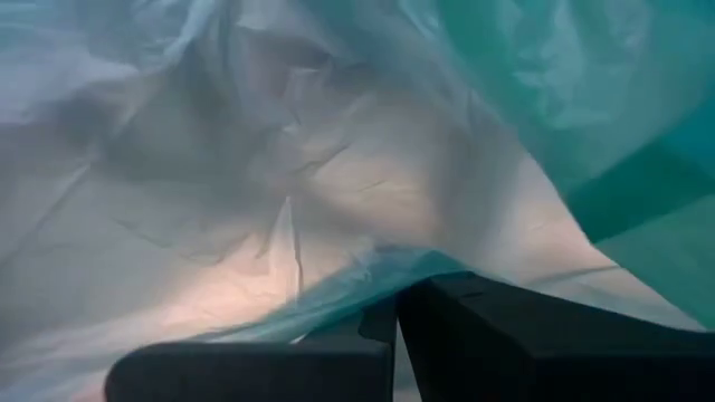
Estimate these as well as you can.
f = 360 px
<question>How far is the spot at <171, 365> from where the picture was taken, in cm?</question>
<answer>3.6 centimetres</answer>
